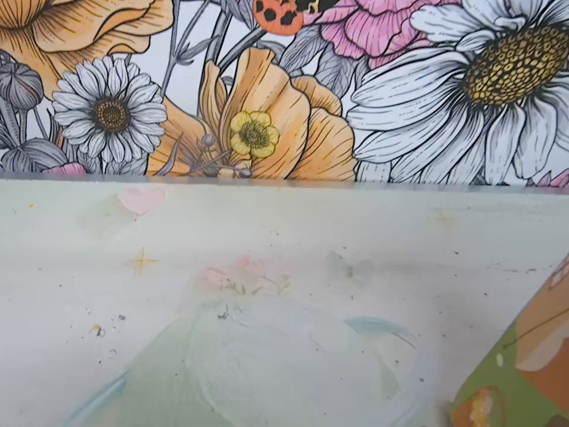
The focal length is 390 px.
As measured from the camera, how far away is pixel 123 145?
0.46 meters

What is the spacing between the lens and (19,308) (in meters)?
0.29

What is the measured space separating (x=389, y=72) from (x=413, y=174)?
0.458ft

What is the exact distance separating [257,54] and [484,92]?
263 millimetres

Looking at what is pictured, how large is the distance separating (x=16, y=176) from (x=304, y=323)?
15.11 inches

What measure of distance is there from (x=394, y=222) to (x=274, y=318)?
0.631 feet

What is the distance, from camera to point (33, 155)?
0.45 metres

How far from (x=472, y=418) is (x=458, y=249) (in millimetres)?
212

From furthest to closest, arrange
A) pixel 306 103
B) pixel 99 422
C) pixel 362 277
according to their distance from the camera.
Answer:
pixel 306 103 → pixel 362 277 → pixel 99 422

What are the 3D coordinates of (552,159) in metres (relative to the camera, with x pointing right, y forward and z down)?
(0.330, 0.570, -0.062)

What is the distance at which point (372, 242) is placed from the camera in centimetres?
42.2

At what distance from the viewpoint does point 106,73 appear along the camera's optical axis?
1.350ft

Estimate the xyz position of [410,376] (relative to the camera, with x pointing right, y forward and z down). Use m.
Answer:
(0.089, 0.306, 0.113)

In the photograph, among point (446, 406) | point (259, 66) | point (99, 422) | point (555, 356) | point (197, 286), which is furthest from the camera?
point (259, 66)

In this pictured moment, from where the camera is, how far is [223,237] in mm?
391

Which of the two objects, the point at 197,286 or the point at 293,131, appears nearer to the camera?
the point at 197,286

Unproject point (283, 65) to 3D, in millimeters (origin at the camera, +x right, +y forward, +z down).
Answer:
(-6, 440, -148)

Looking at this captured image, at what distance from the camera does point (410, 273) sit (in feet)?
1.30

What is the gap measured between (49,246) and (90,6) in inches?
8.87

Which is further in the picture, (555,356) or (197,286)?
(197,286)

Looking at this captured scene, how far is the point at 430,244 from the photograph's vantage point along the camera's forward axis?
434 mm

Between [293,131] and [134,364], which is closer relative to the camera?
[134,364]

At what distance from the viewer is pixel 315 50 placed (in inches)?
17.22
